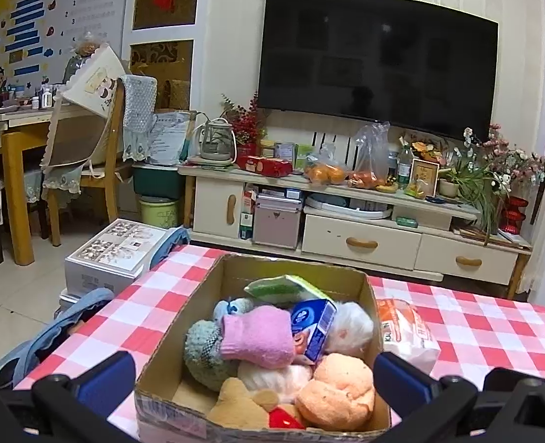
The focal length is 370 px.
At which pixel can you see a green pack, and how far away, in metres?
(282, 288), 0.426 metres

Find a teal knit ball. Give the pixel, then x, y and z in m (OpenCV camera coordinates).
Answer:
(204, 357), at (-0.069, 0.137, 0.352)

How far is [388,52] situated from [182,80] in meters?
1.071

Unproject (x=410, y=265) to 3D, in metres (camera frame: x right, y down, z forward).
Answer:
(0.629, 0.187, 1.576)

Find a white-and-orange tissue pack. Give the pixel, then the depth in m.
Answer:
(405,330), 0.418 m

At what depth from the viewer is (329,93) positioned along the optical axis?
169.2 cm

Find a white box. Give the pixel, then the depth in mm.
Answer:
(115, 253), 711 mm

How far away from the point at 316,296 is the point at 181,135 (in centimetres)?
163.7

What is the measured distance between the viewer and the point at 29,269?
1480mm

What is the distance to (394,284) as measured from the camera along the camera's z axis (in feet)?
2.315

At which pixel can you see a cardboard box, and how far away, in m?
(179, 362), 0.372 m

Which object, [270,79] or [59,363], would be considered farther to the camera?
[270,79]

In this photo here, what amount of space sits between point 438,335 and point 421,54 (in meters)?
1.494

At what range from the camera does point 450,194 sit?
1.605 metres

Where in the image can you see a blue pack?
(314, 325)

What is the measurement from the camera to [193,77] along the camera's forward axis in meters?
1.830

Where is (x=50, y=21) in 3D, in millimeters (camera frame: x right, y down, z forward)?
(-1450, -1416, 1882)

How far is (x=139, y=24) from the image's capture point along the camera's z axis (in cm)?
179.6

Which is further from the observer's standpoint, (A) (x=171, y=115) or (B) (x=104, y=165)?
(A) (x=171, y=115)

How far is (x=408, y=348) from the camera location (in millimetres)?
400

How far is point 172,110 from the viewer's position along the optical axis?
1910 millimetres

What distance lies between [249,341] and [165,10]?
6.636 ft

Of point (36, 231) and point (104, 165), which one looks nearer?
point (104, 165)
